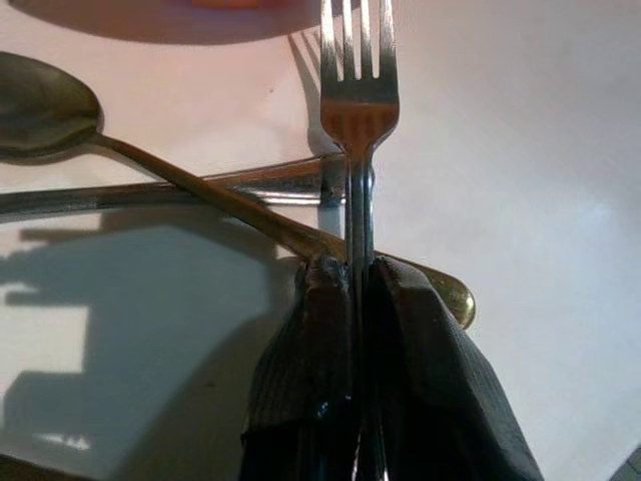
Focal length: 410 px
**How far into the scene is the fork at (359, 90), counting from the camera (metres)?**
0.128

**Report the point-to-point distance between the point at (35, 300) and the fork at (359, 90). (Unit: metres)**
0.111

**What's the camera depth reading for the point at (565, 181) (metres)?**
0.150

